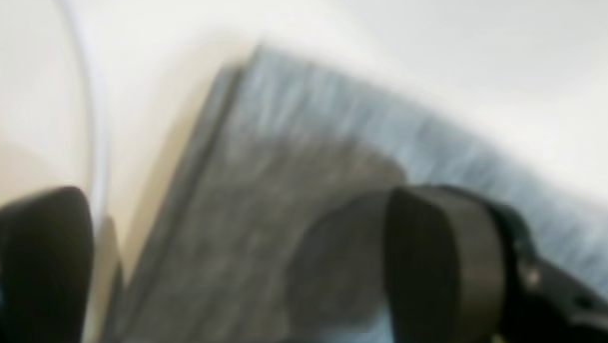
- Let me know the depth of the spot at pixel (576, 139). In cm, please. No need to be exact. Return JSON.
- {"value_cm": 16}
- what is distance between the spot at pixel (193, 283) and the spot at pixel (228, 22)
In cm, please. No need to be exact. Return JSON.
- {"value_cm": 7}
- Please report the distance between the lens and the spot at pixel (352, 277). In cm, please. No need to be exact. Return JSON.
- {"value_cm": 14}
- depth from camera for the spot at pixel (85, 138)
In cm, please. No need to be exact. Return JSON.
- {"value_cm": 13}
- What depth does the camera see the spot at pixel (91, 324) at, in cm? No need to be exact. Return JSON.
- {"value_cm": 12}
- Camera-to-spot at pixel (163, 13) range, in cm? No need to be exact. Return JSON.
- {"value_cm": 14}
